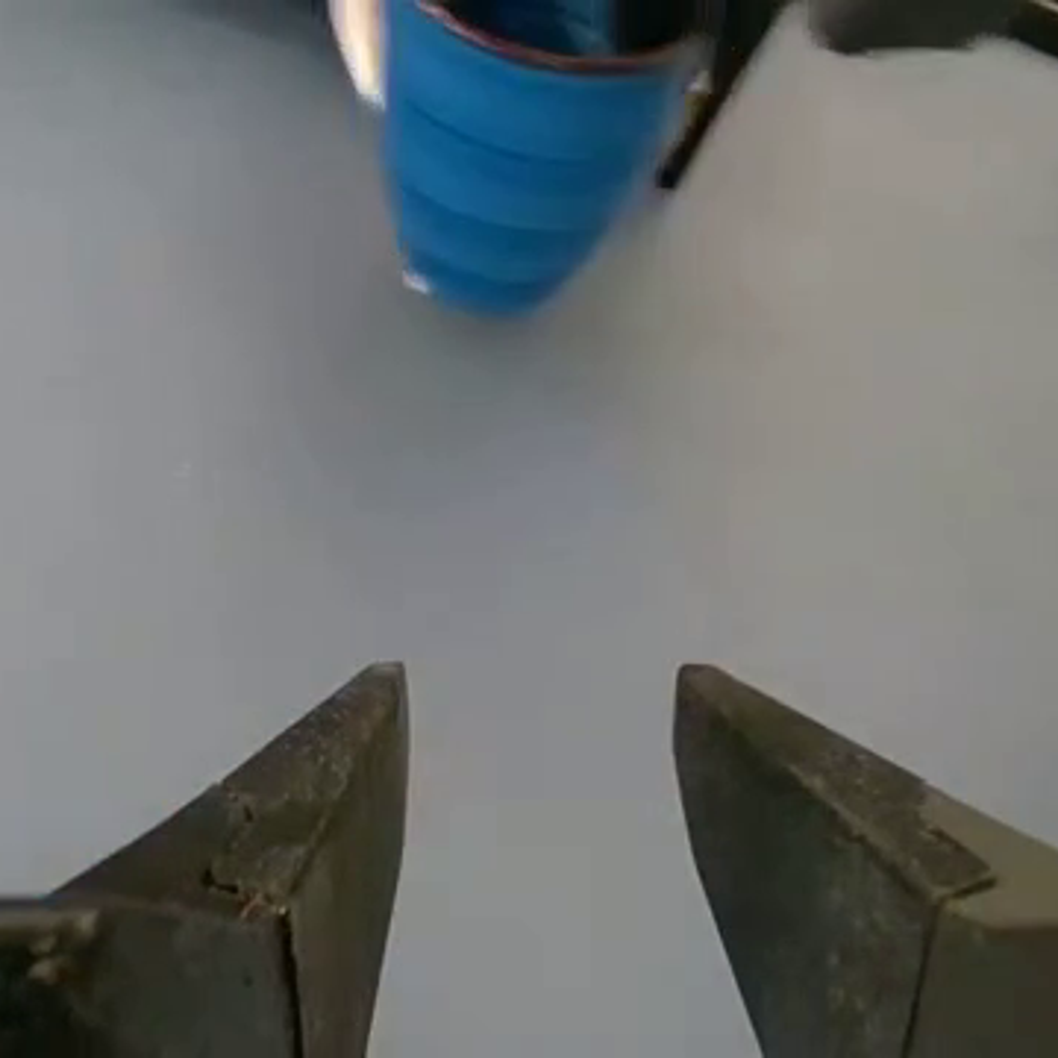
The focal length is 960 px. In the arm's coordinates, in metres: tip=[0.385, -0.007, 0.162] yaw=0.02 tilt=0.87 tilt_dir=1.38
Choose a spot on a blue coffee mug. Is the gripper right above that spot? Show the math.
Blue coffee mug: pixel (521, 148)
Where the gripper would land: (352, 898)
Gap right in the image ≈ 0.020 m
Gap up in the image ≈ 0.168 m
Image right, in the arm's axes = (cos(yaw), sin(yaw)) = (cos(0.02), sin(0.02)) = (1.000, 0.020)
Image up, in the arm's axes = (-sin(yaw), cos(yaw)) = (-0.020, 1.000)
Move = gap right × image right + gap up × image up = 0.020 × (1.000, 0.020) + 0.168 × (-0.020, 1.000) = (0.017, 0.168) m
Goal = tip + move = (0.385, -0.007) + (0.017, 0.168) = (0.402, 0.161) m
Length of the move = √(0.017² + 0.168²) = 0.169 m
Lined up (within 0.02 m)? 0.169 ≥ 0.02, so no
